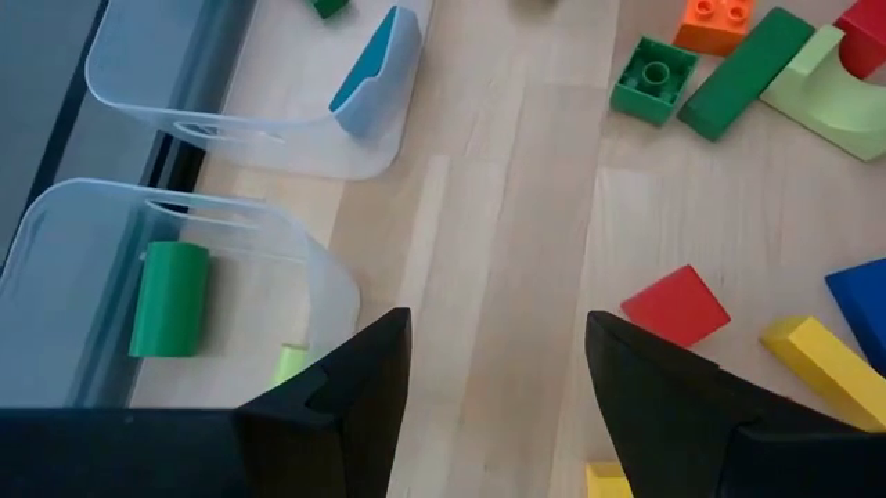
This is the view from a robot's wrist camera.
Of the green block near <749, 69> and the yellow bar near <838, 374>, the object farther from the gripper's fingertips is the green block.
In this photo, the way the red cube near <674, 309> must go, left or right, to reach the yellow bar is right.
Along the image's vertical axis, the green block near <749, 69> is displaced from the red cube near <674, 309> in this direction: up.
The yellow bar is the target; the vertical direction the small orange brick near <715, 22> needs to travel in the image is down.
To line up with the small orange brick near <715, 22>, the gripper should sidestep right.
